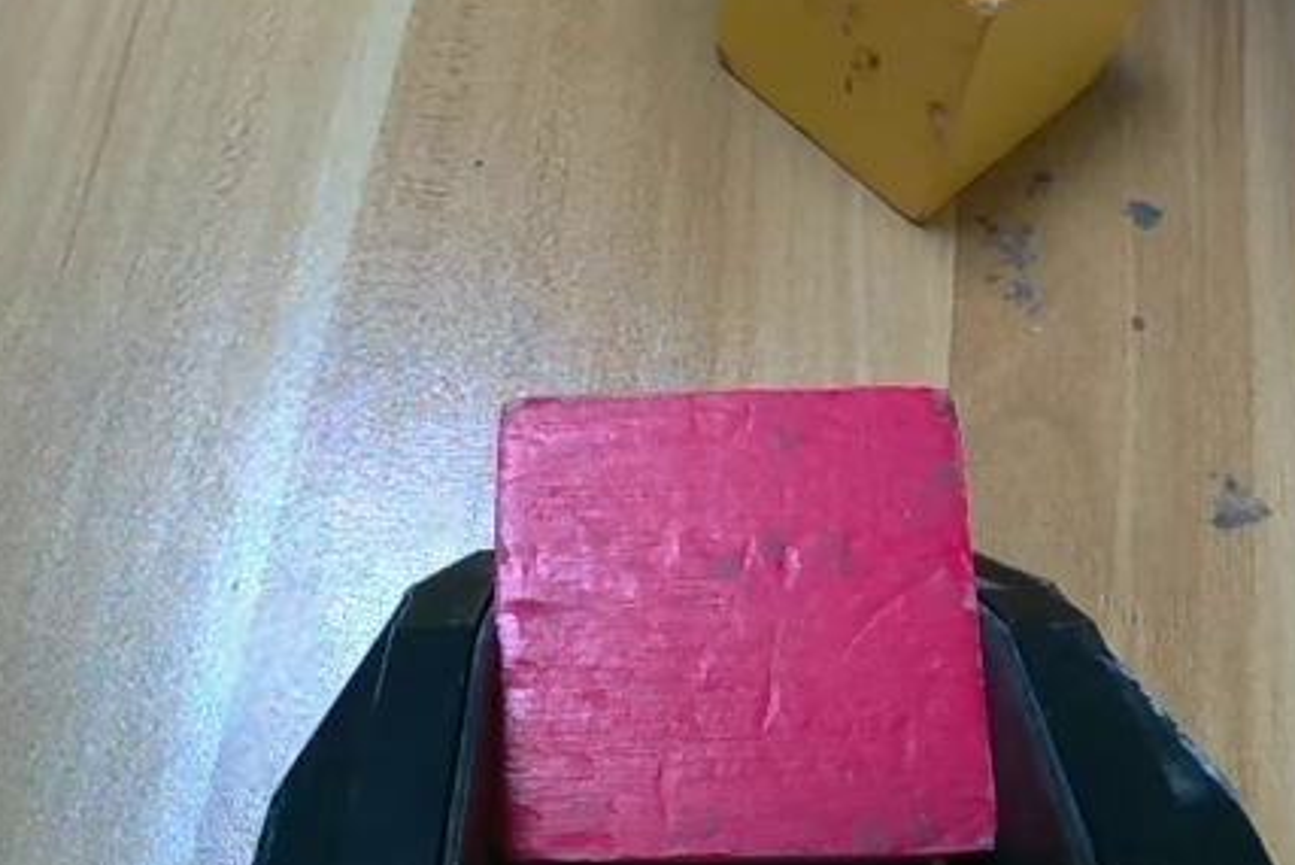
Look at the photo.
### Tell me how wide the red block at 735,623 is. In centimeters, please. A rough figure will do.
4 cm

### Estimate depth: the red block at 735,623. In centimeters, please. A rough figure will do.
11 cm

